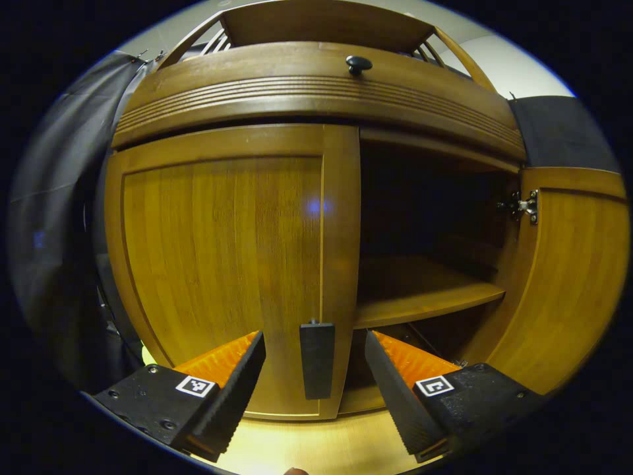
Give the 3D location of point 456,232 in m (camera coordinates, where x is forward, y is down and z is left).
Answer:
(0.353, -0.011, -0.278)

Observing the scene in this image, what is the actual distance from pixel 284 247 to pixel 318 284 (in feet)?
0.166

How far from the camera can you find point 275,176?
16.0cm

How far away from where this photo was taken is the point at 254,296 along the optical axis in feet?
0.603

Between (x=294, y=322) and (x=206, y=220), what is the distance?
13.9cm

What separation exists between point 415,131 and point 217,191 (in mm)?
189

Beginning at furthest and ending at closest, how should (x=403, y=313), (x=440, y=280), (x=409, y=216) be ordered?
1. (x=409, y=216)
2. (x=440, y=280)
3. (x=403, y=313)

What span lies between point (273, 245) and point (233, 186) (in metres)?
0.065

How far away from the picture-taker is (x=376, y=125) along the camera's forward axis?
0.158 meters

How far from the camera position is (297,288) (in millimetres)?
188

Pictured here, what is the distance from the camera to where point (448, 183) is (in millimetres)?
359

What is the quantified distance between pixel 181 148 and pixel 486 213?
425 mm

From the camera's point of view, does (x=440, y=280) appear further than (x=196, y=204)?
Yes

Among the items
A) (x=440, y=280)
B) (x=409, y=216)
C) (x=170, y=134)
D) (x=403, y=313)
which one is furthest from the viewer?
(x=409, y=216)

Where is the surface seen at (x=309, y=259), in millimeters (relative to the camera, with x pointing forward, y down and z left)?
(184, 22, 6)

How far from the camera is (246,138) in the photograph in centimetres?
14.7

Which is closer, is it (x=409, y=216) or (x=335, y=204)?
(x=335, y=204)

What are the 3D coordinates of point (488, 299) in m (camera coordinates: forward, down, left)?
(0.212, 0.100, -0.244)

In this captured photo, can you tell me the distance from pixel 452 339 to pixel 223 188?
51.3cm

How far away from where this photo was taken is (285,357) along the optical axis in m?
0.208

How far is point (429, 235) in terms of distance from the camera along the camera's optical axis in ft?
1.473

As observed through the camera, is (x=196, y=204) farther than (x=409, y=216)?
No

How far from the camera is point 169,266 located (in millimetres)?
168
